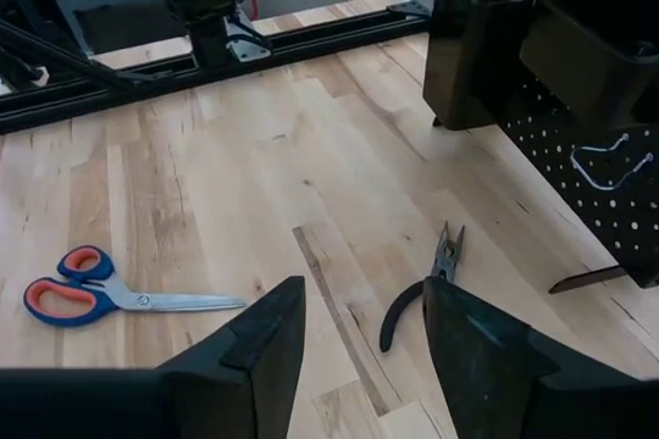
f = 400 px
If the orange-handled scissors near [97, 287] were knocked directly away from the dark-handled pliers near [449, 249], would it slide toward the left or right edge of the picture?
left
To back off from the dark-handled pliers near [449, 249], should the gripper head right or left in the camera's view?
left
